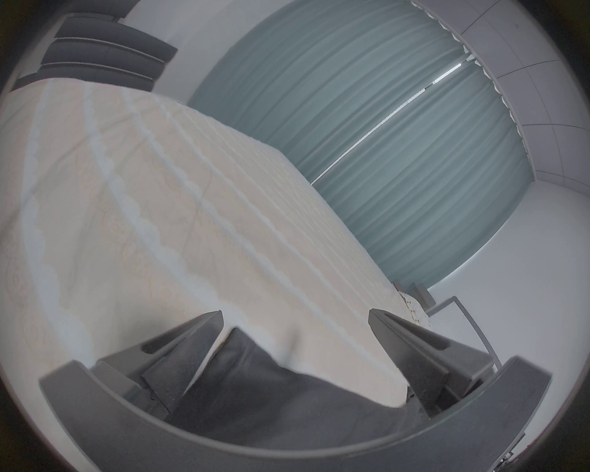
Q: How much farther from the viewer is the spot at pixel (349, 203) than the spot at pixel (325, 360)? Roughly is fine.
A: around 116 centimeters
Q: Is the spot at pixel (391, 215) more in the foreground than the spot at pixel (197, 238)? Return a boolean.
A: false
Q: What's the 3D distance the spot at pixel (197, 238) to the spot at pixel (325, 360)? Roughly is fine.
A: around 17 centimeters
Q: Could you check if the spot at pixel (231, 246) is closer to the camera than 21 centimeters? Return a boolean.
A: true
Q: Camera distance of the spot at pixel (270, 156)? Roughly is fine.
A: around 64 centimeters
